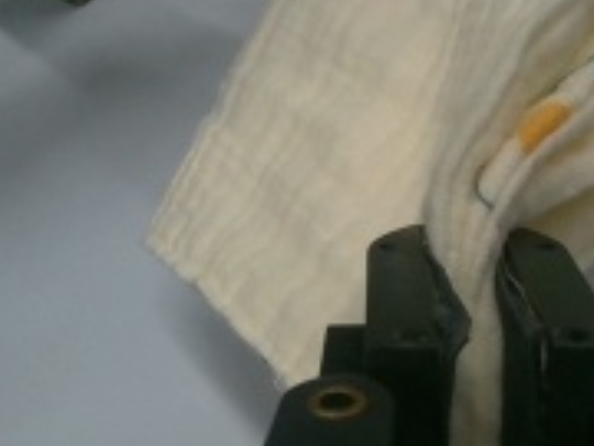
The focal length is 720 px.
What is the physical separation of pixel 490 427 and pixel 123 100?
255mm

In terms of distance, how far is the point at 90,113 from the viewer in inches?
12.57

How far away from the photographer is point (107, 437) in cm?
22.1

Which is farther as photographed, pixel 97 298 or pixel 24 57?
pixel 24 57

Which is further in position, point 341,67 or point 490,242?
point 341,67

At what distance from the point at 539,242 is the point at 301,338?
0.049 meters

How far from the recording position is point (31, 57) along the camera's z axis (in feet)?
1.201

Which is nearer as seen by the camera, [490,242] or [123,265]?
[490,242]

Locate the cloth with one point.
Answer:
(490, 47)

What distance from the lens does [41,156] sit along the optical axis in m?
0.317

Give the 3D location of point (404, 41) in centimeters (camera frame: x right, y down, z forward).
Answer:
(2.3, -3.9, 15.2)

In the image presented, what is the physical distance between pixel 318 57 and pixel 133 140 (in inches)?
5.70

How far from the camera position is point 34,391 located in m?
0.246

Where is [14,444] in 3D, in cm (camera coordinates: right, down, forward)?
(-8.8, 7.0, 23.7)

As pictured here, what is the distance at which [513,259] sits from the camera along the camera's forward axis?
93 mm

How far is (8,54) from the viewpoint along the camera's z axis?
37.7 centimetres

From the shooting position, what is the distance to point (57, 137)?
320mm

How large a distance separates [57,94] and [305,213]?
22.6cm
